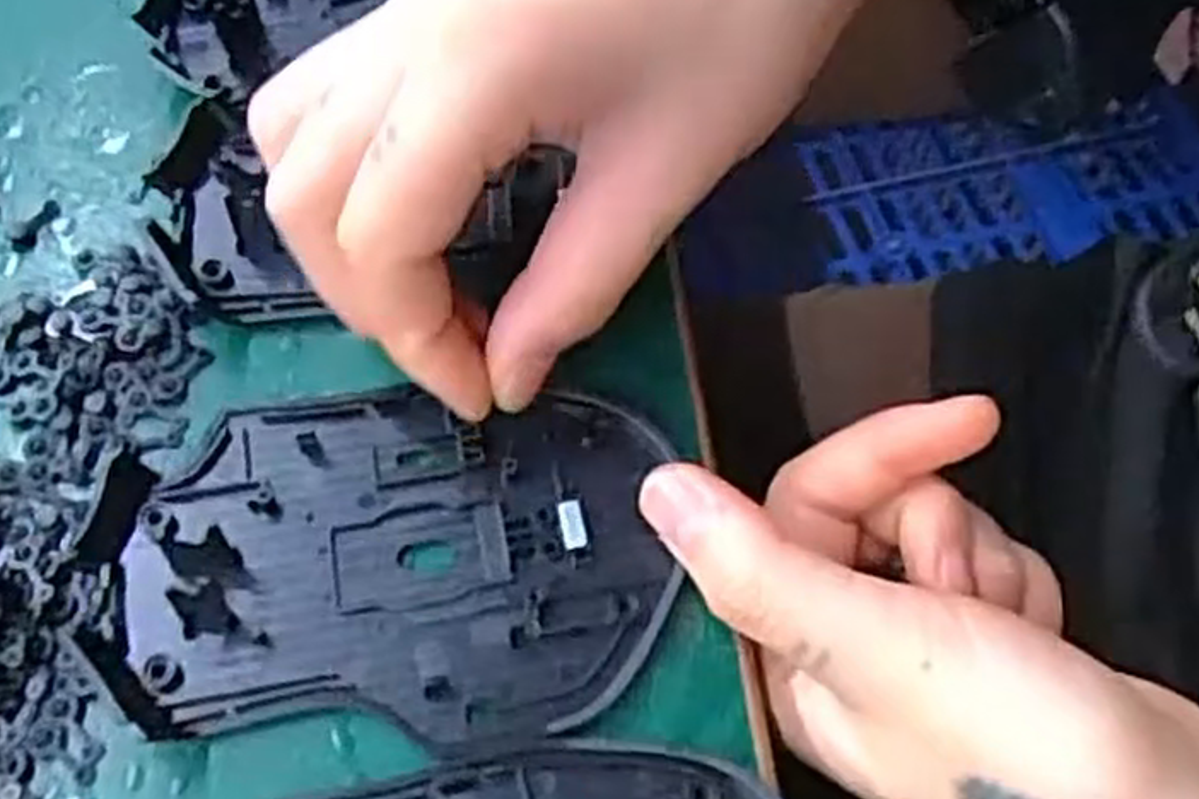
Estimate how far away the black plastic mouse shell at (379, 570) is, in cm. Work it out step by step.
Edges: (82, 562), (677, 566)
Actual size ≈ 11.8 cm
Apparent size = √((677 − 82)² + (566 − 562)²) = 595 px
Focal length ≈ 1220 px
Depth = focal length × actual size ÷ apparent size = 1220 × 11.8 ÷ 595 = 24.2 cm
